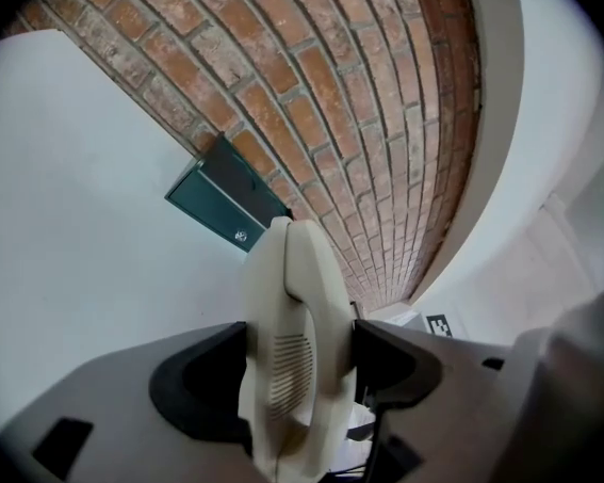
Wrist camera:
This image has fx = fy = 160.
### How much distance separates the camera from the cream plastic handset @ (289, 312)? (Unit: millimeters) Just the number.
81

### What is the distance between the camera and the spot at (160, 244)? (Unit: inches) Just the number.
6.4

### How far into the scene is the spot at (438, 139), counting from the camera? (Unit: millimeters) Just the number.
319

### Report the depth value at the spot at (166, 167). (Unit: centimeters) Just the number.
19.9

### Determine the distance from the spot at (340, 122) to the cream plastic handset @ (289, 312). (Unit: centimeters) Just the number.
35.1

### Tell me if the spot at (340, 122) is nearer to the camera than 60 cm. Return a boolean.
true

